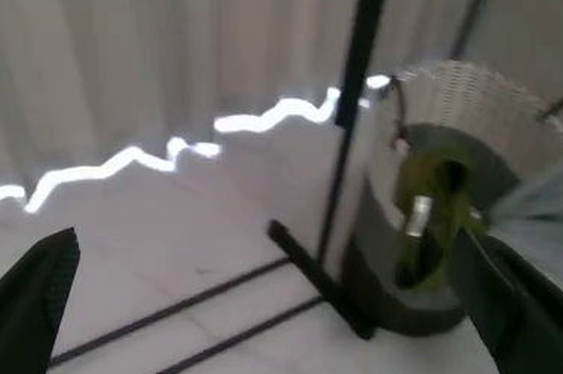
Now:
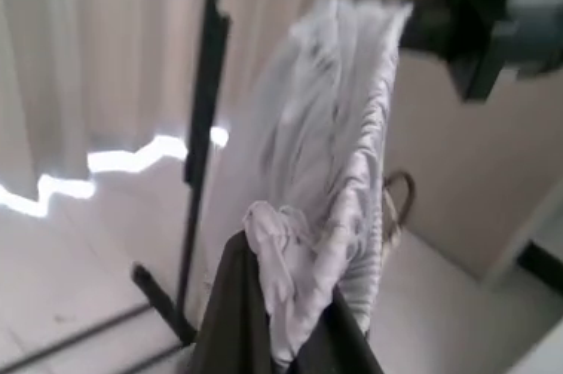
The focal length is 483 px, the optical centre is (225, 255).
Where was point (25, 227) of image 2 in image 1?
[158, 184]
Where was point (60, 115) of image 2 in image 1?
[192, 75]
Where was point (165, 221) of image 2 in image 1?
[295, 178]
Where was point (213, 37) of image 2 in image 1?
out of view
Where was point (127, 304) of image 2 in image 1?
[264, 259]
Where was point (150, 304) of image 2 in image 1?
[288, 259]
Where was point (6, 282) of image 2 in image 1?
[150, 238]
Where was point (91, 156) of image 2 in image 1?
[218, 120]
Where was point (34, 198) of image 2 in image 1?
[164, 157]
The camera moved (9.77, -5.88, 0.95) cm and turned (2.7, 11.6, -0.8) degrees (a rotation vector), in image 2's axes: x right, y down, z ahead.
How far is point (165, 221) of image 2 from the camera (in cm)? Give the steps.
In image 1: (295, 178)
Lens distortion: small
With the camera's turn undone = (295, 178) rotated by (-2.7, -11.6, 0.8) degrees = (197, 202)
Parallax in x = 197 - 165 = 32 px
Pixels from centre = 197 - 225 = -28 px
Depth = (focal length · move right - pixels from centre · move ahead) / parallax = (483 · 9.77 - (-28) · 0.95) / 32 = (4718.91 - (-26.6)) / 32 = 4745.51 / 32 = 148.3 cm
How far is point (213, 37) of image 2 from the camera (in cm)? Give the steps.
In image 1: out of view, so can't triangulate
Estimated depth ≈ 72.4 cm
